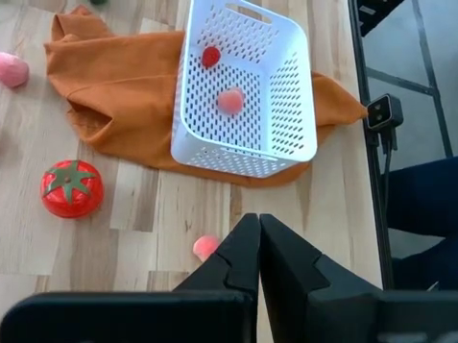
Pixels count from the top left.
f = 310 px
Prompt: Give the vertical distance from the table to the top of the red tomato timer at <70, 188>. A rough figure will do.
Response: 5 cm

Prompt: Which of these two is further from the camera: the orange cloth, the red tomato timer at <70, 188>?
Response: the orange cloth

